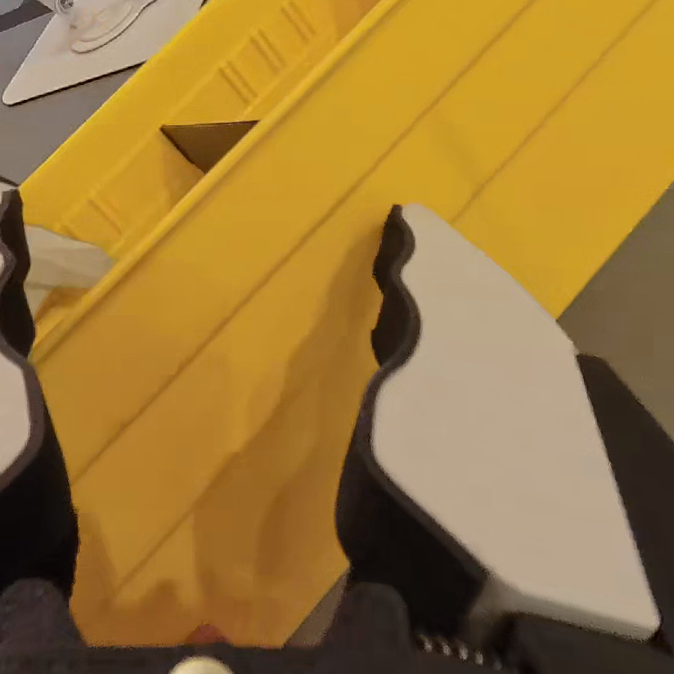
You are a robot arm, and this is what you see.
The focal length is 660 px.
Q: how far away is the point at 391,322 from the camera in this shot
Report lengths in meters. A rough figure will do.
A: 0.11 meters
Q: Tell me the distance from the viewpoint to the point at 517,244. Report lengths in meters. A rough figure will do.
A: 0.17 meters
Q: How far off is the point at 543,206 from whoever took this picture, in meters? A rough figure will do.
A: 0.17 meters
Q: How far is the point at 210,25 from me, looking through this camera, in meters? A rough figure will do.
A: 0.29 meters
Q: At what distance from the camera does the point at 474,556 appear, in meters? A rough figure will do.
A: 0.07 meters
Q: depth check: the point at 211,251 beyond the point at 601,214? Return a boolean.
A: False
